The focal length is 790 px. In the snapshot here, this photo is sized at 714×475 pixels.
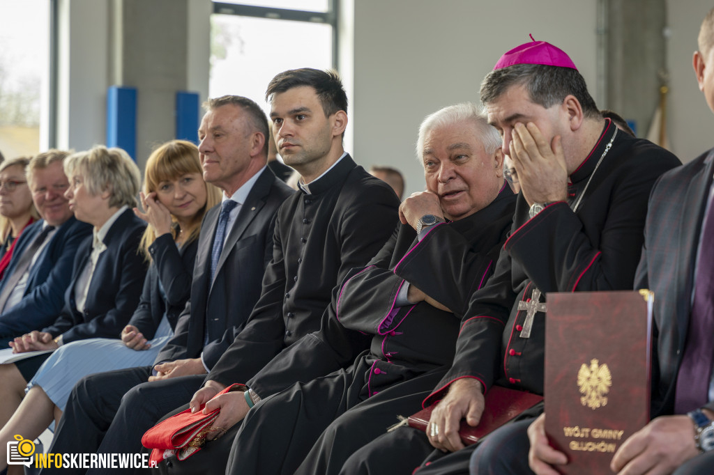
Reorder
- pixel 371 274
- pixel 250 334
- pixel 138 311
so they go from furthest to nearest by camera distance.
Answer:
pixel 138 311, pixel 250 334, pixel 371 274

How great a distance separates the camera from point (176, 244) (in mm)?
4074

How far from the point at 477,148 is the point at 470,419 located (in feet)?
3.61

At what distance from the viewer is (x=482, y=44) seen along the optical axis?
30.9 ft

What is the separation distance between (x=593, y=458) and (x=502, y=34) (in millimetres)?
8576

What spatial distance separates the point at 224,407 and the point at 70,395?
98cm

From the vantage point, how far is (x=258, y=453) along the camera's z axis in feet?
8.32

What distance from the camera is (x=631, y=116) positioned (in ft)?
32.8

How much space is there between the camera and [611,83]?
32.7 feet

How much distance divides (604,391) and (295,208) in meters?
2.07

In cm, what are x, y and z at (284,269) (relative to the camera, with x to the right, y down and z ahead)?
(-31, 14, 336)

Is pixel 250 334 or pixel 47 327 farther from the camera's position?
pixel 47 327

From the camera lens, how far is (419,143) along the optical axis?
2910 mm

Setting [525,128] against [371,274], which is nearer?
[525,128]

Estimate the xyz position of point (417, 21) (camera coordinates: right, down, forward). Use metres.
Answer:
(0.70, -2.52, 9.20)

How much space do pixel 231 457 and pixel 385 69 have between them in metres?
7.03

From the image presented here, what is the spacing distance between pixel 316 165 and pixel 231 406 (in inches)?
41.6

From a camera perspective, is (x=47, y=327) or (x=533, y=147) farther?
(x=47, y=327)

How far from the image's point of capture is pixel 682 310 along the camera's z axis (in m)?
1.69

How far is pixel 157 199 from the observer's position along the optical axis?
163 inches

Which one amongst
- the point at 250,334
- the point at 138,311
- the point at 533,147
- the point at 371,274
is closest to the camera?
the point at 533,147

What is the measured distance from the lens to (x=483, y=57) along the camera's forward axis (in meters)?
9.45

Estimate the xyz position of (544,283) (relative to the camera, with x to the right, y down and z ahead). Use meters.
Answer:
(0.47, 0.11, 1.98)
